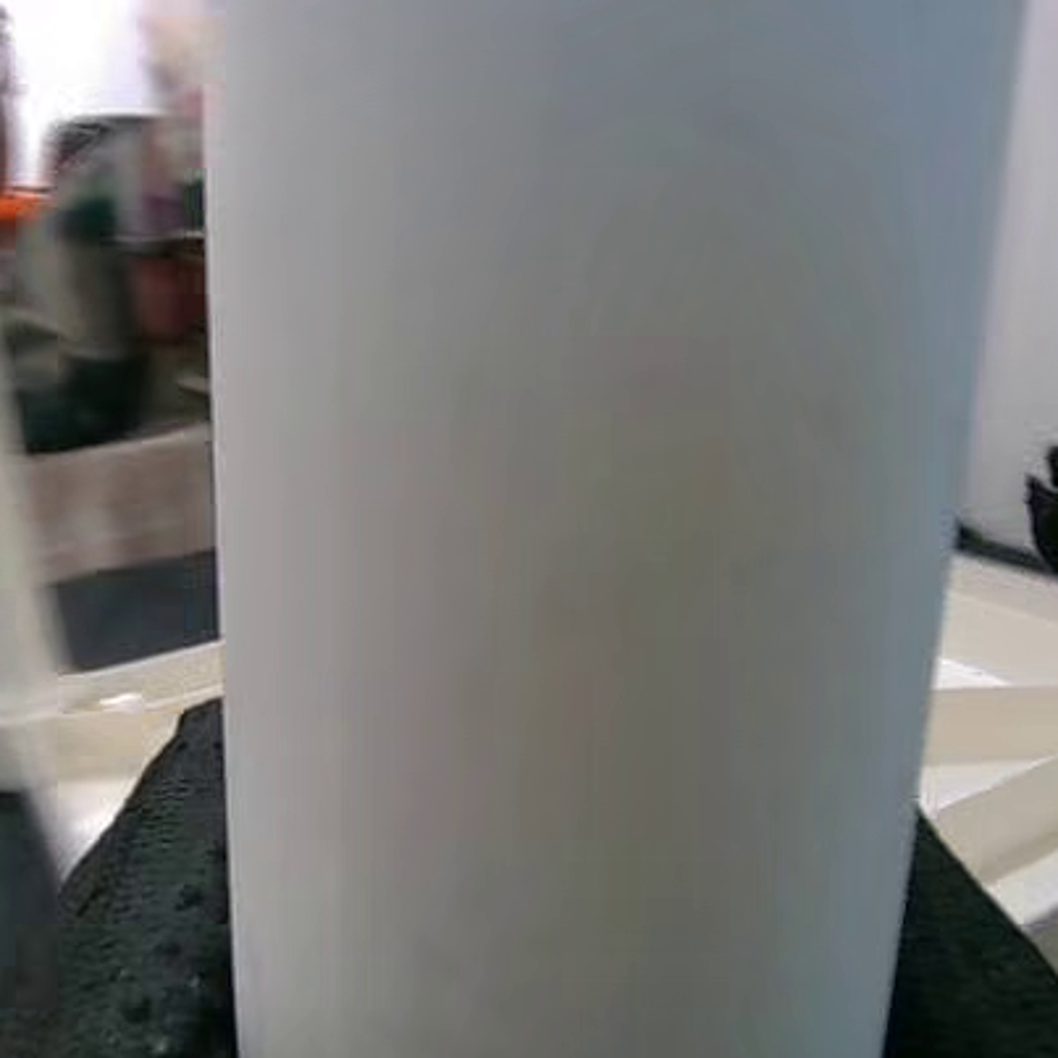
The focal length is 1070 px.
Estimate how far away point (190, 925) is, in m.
0.06
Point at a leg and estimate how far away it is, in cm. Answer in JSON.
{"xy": [592, 605], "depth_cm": 5.7}
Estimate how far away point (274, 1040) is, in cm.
5.8
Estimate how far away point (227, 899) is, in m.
0.07
